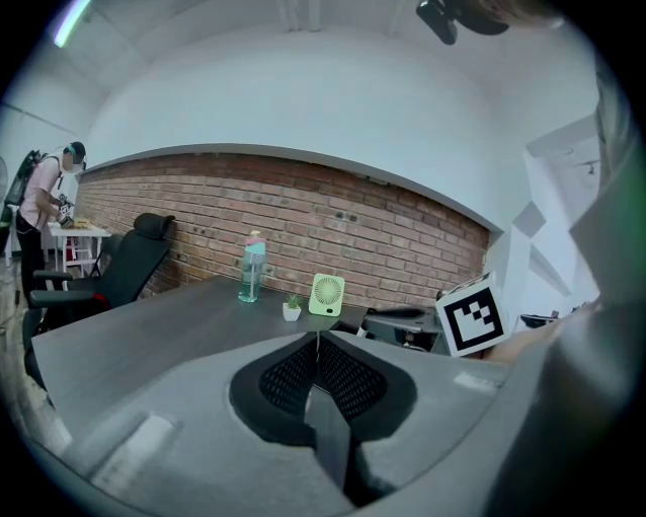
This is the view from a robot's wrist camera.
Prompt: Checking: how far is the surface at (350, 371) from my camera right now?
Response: 7.4 centimeters

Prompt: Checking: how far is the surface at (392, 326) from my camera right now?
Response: 18.5 centimeters

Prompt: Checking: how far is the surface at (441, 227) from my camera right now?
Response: 79.4 centimeters

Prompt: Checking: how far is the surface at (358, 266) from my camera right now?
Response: 79.5 centimeters

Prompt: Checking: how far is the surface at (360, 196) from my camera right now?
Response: 76.6 centimeters

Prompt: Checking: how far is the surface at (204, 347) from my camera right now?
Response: 26.8 centimeters

